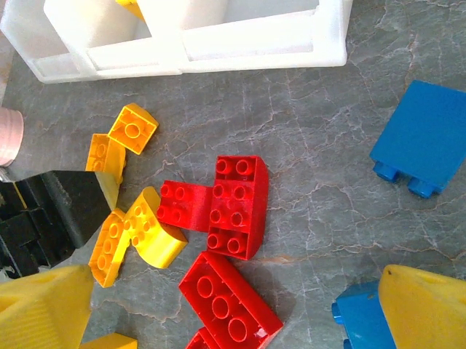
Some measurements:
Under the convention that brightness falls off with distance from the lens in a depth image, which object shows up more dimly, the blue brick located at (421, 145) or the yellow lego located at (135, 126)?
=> The yellow lego
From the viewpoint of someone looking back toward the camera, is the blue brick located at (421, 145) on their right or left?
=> Left
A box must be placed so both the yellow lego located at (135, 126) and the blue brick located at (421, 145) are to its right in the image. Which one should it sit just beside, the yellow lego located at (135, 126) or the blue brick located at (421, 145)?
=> The yellow lego
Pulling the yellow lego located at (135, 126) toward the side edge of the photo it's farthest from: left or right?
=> Right
